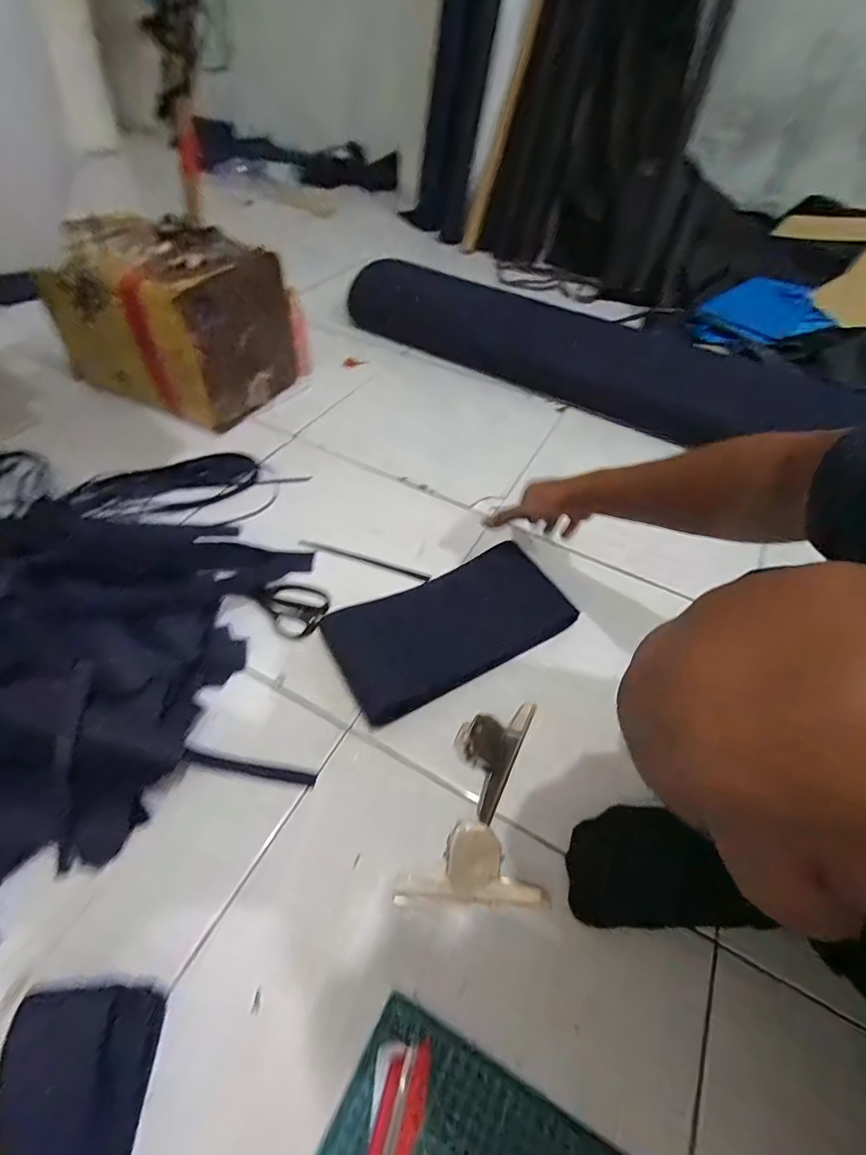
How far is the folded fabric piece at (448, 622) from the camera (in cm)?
60.8
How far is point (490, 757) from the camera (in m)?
0.495
